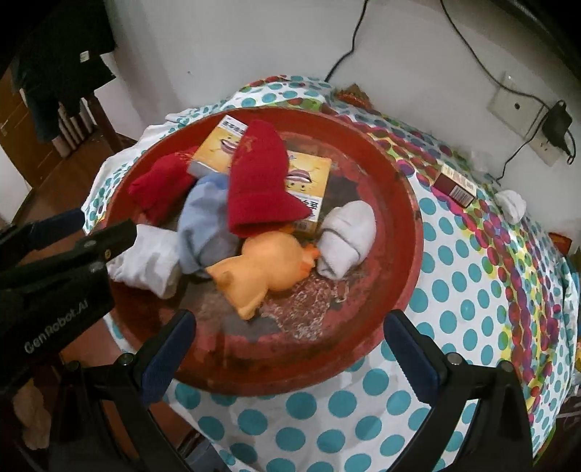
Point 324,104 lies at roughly 309 mm from the camera.
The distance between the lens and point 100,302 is 61 mm.
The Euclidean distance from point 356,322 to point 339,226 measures 81 mm.
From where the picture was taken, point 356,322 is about 172 mm away.
